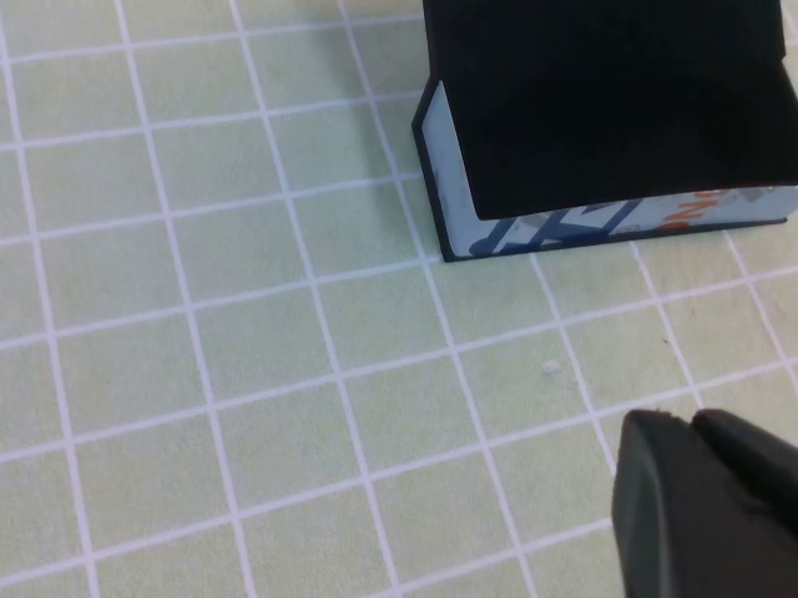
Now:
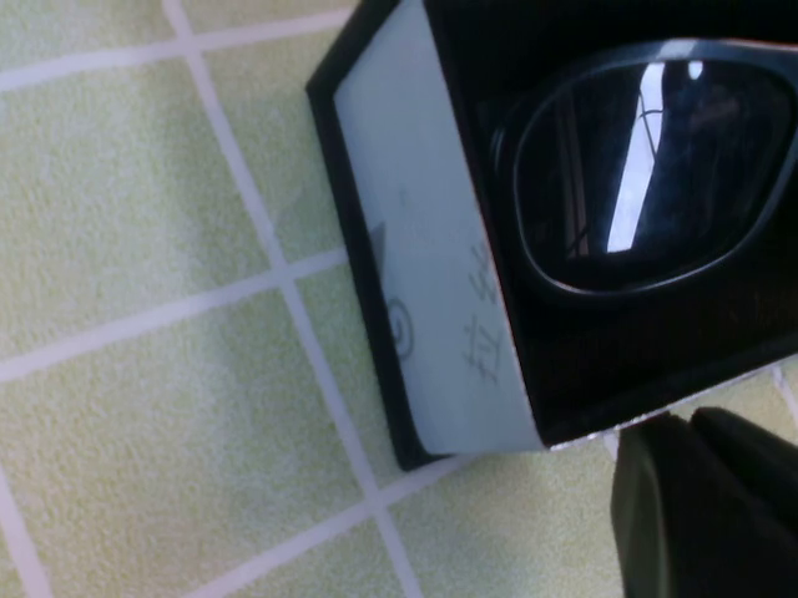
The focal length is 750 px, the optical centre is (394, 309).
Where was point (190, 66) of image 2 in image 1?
[370, 103]
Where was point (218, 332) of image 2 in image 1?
[370, 193]
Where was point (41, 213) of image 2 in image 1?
[315, 147]
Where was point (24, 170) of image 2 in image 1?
[311, 133]
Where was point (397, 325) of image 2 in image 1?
[437, 195]
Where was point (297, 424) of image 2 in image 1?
[395, 228]
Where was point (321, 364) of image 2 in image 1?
[407, 210]
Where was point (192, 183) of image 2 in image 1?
[366, 142]
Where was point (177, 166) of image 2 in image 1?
[362, 136]
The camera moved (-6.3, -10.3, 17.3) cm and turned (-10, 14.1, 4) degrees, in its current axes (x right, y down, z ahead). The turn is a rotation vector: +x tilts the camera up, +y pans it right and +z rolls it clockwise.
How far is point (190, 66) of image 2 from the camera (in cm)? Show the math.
Same point in image 1: (370, 103)
Lens distortion: small
With the camera's turn undone = (370, 103) rotated by (10, -14.1, -4) degrees = (150, -50)
Parallax in y = -50 - 66 = -116 px
Pixels from centre = -50 - 309 = -359 px
Depth = (focal length · move down - pixels from centre · move ahead) / parallax = (750 · (-10.3) - (-359) · 17.3) / (-116) = (-7725 - (-6210.7)) / (-116) = -1514.3 / (-116) = 13.1 cm
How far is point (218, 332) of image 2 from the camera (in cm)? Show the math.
Same point in image 1: (370, 193)
Lens distortion: small
With the camera's turn undone = (370, 193) rotated by (10, -14.1, -4) degrees = (160, 54)
Parallax in y = 54 - 332 = -278 px
Pixels from centre = 54 - 309 = -255 px
Depth = (focal length · move down - pixels from centre · move ahead) / parallax = (750 · (-10.3) - (-255) · 17.3) / (-278) = (-7725 - (-4411.5)) / (-278) = -3313.5 / (-278) = 11.9 cm
